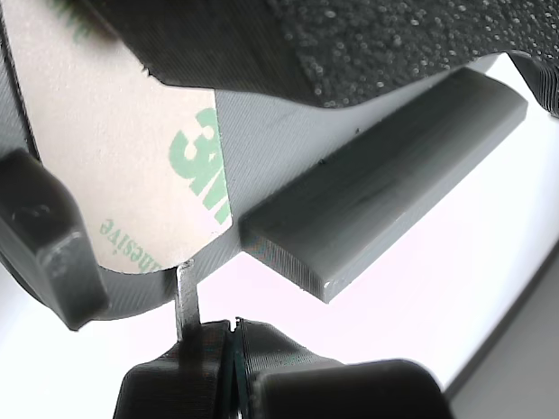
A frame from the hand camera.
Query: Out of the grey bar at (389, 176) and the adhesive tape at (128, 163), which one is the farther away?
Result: The grey bar.
